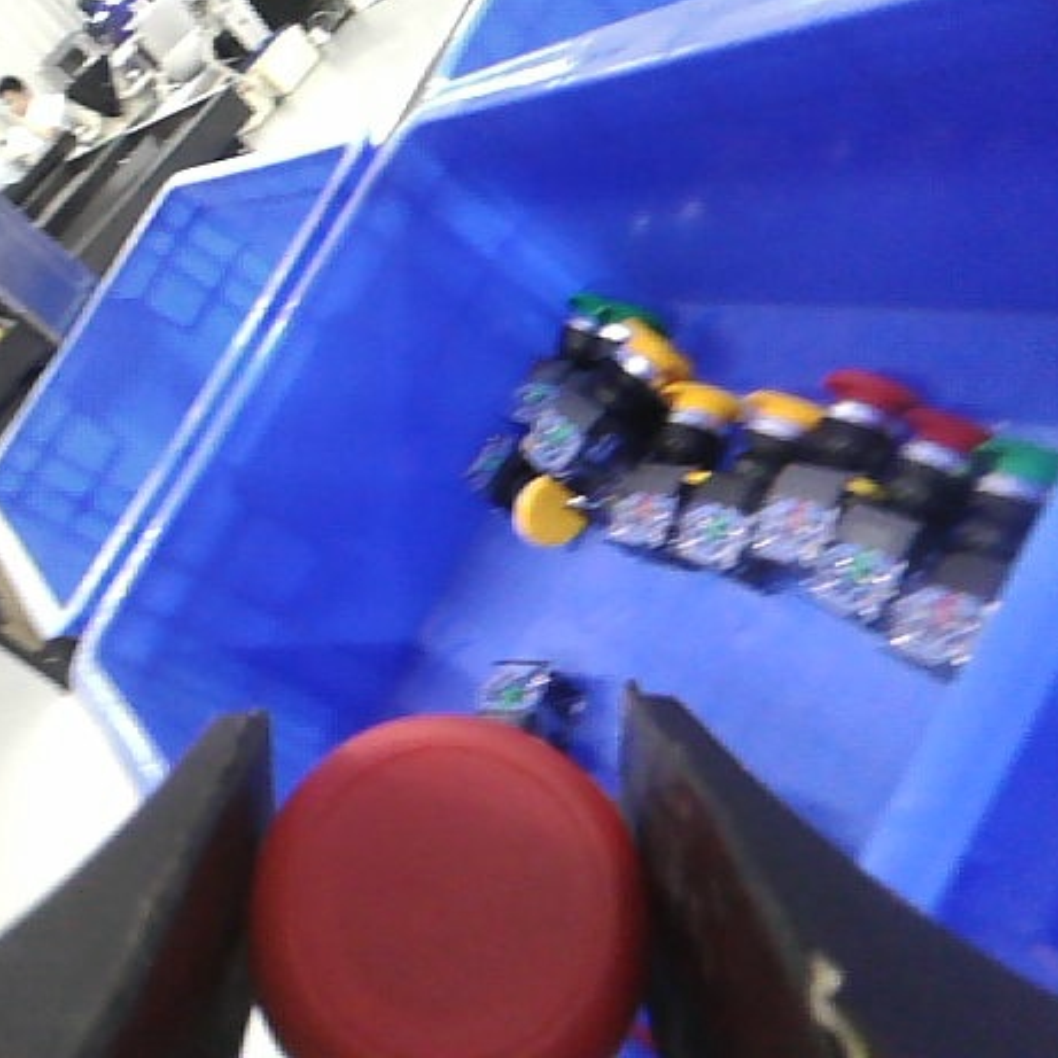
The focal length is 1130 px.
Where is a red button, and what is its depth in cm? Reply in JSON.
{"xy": [448, 896], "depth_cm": 10.5}
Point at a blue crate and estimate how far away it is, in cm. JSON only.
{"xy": [887, 164], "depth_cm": 38.0}
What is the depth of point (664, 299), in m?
0.584
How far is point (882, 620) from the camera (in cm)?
38.5
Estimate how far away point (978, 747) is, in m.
0.190
